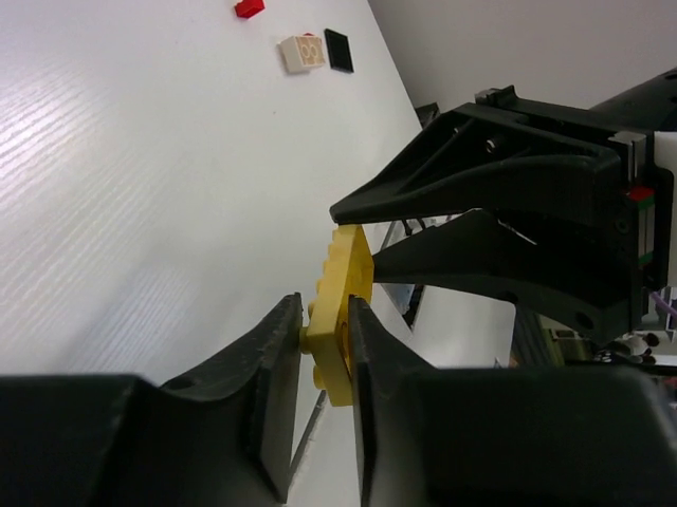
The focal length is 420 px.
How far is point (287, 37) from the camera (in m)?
0.452
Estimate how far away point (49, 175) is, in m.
0.253
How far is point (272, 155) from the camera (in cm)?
41.8
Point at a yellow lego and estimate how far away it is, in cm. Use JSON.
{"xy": [349, 266], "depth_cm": 16.5}
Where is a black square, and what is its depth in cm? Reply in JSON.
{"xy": [336, 41], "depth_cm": 52.7}
